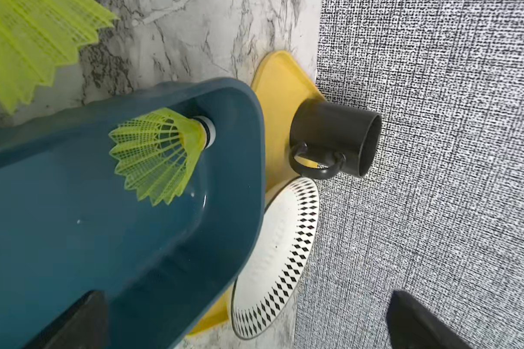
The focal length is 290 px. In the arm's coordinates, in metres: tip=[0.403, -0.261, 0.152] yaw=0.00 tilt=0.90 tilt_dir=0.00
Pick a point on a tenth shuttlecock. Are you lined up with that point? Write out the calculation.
Tenth shuttlecock: at (7, 11)
Going straight down, the gripper lands at: (58, 164)
Error right in the picture ≈ -0.010 m
Error up in the picture ≈ 0.080 m
Picture right, in the arm's axes = (cos(yaw), sin(yaw)) = (cos(0.00), sin(0.00)) = (1.000, 0.000)
Picture up, in the arm's axes = (-sin(yaw), cos(yaw)) = (0.000, 1.000)
Move = error right × picture right + error up × picture up = -0.010 × (1.000, 0.000) + 0.080 × (0.000, 1.000) = (-0.010, 0.080) m
Goal = tip + move = (0.403, -0.261) + (-0.010, 0.080) = (0.393, -0.181) m
Length of the move = √((-0.010)² + 0.080²) = 0.081 m
Lined up (within 0.02 m)? 0.081 ≥ 0.02, so no
